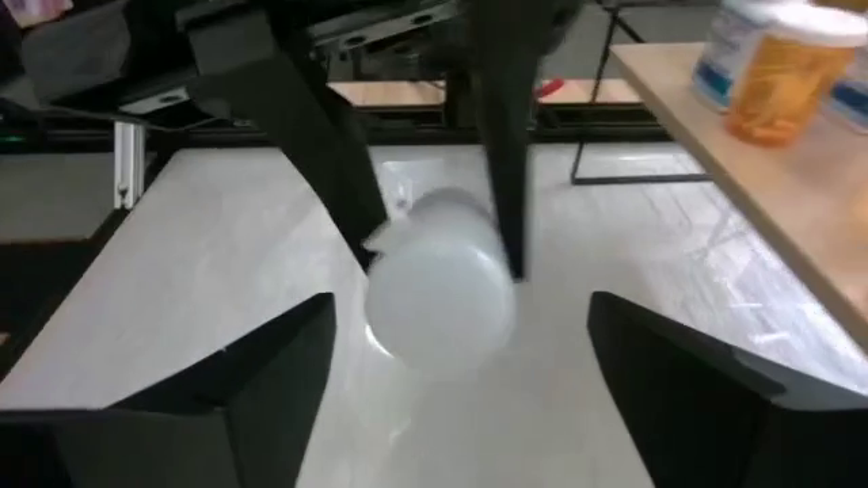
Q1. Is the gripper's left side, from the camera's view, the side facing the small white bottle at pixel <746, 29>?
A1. No.

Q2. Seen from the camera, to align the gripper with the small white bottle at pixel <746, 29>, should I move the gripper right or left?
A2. Right.

